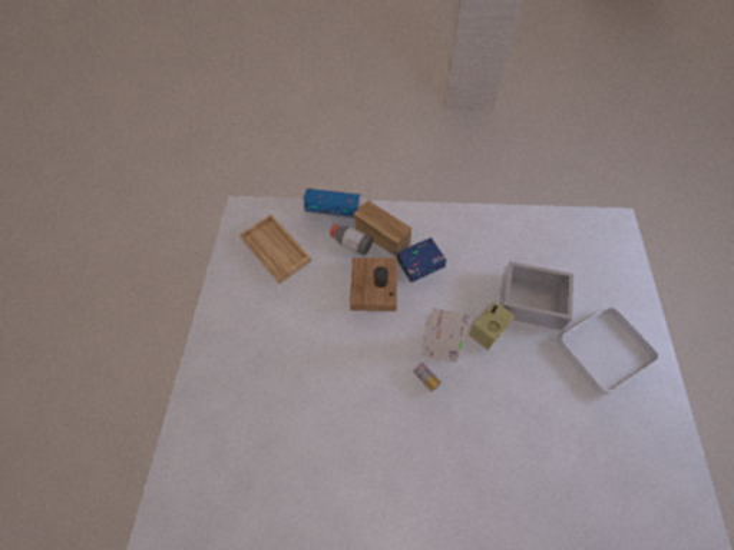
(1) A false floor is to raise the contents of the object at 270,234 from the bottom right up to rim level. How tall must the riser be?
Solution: 1.3 centimetres
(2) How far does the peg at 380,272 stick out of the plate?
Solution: 3.6 centimetres
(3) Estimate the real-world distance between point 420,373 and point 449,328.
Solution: 10.2 centimetres
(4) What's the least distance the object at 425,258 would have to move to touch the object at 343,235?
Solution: 6.3 centimetres
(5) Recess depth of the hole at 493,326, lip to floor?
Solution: 1.1 centimetres
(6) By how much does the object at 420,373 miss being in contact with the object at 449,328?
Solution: 2.0 centimetres
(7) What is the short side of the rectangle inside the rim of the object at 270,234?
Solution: 7.4 centimetres
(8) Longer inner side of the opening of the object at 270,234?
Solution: 14.0 centimetres
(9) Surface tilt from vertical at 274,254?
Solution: 89°
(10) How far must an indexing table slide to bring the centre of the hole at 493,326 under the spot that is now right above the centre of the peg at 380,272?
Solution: 23.1 centimetres
